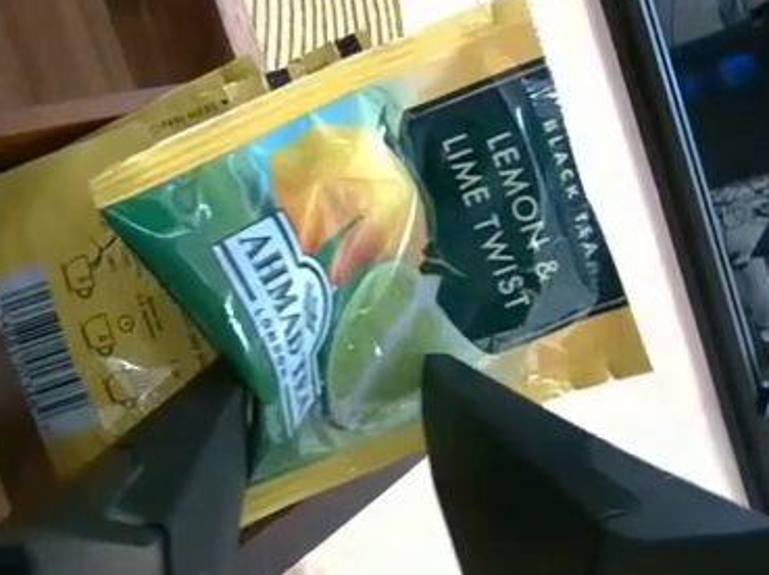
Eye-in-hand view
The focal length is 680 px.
Does the extended centerline of the gripper come within 2 inches of the dark wooden tray near x=19, y=30? Write 1 for yes and 0 for no.
0
If the end effector travels 2 inches straight along where it's pointed, does it stop short of the dark wooden tray near x=19, y=30? Write 1 for yes and 0 for no.
1
